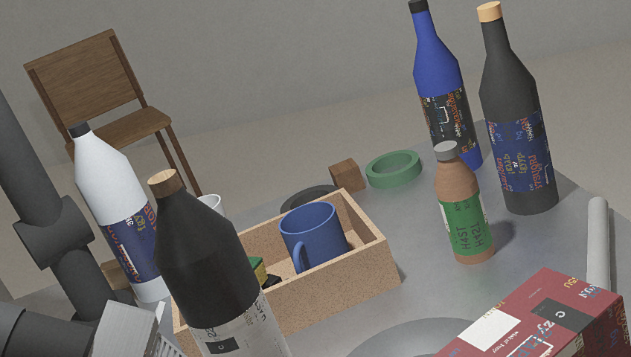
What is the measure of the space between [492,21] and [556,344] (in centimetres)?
53.0

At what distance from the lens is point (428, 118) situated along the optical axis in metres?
1.07

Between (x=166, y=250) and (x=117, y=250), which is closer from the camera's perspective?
(x=166, y=250)

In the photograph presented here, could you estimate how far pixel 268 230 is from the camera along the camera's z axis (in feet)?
3.30

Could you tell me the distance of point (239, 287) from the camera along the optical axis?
64.6cm

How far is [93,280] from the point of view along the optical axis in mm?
980

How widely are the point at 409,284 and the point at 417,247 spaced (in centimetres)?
8.8

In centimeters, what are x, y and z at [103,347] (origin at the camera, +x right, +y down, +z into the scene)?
(-17.2, 13.7, 51.6)

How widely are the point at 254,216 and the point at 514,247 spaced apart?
52.7cm

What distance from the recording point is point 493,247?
0.86 meters

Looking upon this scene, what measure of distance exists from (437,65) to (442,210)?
0.28 meters

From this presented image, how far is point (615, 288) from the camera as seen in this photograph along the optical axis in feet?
2.39

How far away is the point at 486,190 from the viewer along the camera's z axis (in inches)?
40.13

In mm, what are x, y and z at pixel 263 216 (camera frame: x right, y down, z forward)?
(-99, 71, 1208)

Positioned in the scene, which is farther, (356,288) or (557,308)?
(356,288)

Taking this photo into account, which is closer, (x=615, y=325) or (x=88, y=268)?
(x=615, y=325)

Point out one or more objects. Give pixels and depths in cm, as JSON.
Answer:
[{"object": "mug", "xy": [315, 239], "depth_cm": 89.6}, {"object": "bottle", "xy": [442, 89], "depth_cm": 102.5}]

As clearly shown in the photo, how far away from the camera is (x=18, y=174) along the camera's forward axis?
2.899ft
